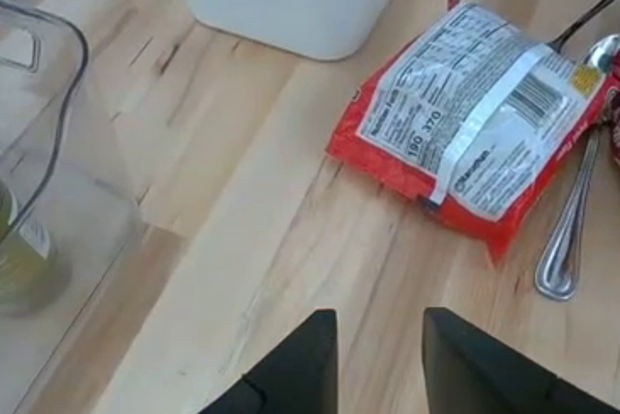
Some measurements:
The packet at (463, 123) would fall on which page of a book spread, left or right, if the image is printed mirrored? Left.
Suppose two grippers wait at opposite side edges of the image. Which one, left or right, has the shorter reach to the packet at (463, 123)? Right.
